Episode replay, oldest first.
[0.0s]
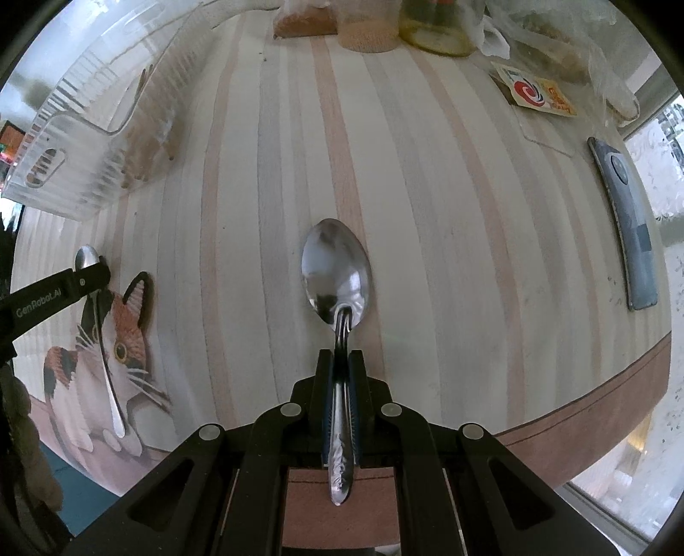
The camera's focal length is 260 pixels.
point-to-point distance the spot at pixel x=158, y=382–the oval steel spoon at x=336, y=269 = 13.5 centimeters
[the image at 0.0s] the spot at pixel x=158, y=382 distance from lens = 13.0 centimeters
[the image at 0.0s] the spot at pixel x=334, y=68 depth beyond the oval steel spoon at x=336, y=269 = 2.3 centimeters
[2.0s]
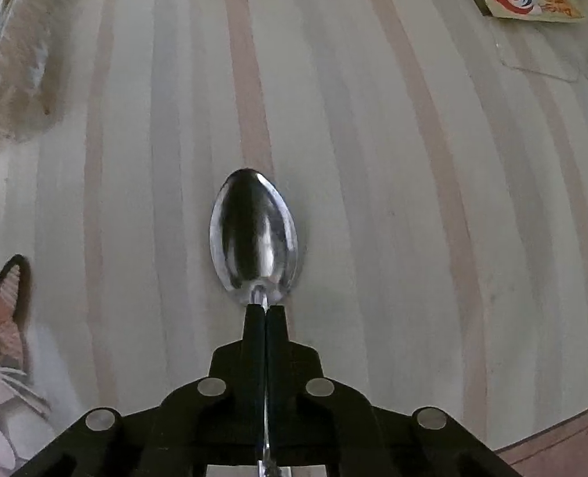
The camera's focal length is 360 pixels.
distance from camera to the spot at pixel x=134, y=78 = 17.1 centimeters
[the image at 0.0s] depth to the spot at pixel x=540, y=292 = 13.4 centimeters
